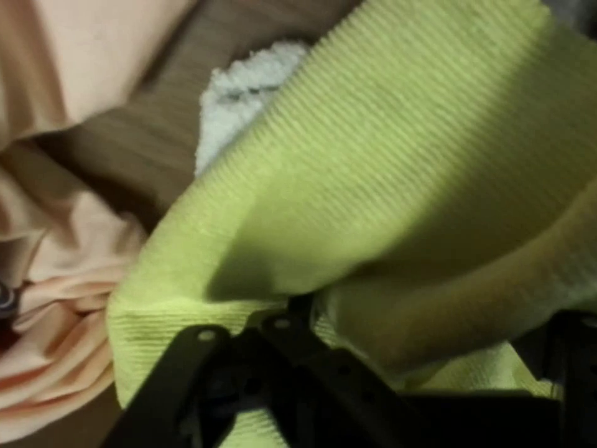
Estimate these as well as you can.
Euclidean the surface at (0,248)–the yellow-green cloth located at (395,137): 10.8 centimetres
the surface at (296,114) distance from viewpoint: 11.3 centimetres
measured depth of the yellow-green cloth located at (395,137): 11.2 centimetres
